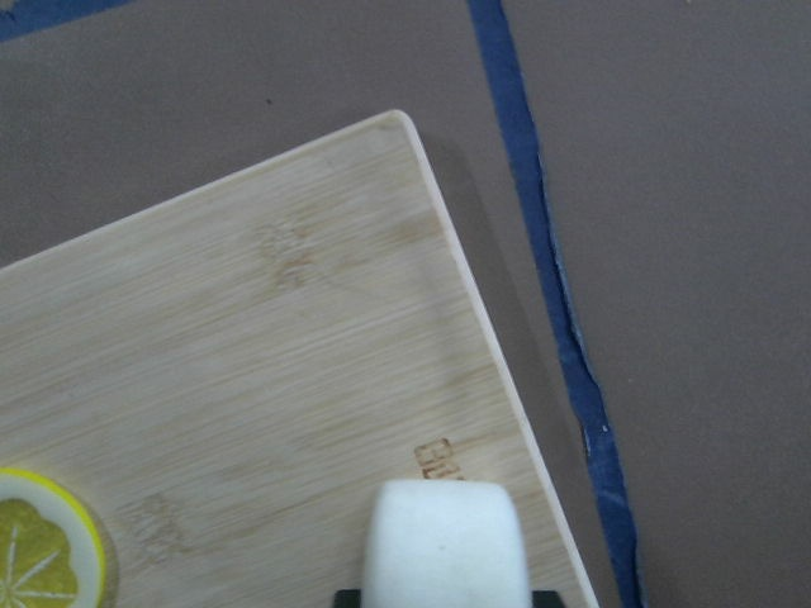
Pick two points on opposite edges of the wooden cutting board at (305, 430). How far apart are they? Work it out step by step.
Actual span ≈ 13.1 cm
Edges: (58, 525), (502, 356)
Span in pixels = √((502 - 58)² + (525 - 356)²) = 475 px
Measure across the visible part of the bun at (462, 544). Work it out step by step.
Actual span ≈ 3.6 cm
Edges: (368, 544), (523, 544)
Span in pixels = 523 - 368 = 155 px
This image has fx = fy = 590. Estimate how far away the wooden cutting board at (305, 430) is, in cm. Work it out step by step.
Depth = focal length · actual span / span in pixels = 590 · 13.1 / 475 = 16.3 cm
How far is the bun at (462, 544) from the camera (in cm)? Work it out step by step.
Depth = focal length · actual span / span in pixels = 590 · 3.6 / 155 = 13.7 cm
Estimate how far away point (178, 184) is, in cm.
16.7
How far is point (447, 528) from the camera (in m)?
0.135
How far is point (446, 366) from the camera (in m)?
0.162
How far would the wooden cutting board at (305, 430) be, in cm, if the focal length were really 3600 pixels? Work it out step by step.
Depth = focal length · actual span / span in pixels = 3600 · 13.1 / 475 = 99.3 cm
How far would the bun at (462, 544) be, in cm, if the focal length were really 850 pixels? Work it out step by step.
Depth = focal length · actual span / span in pixels = 850 · 3.6 / 155 = 19.7 cm
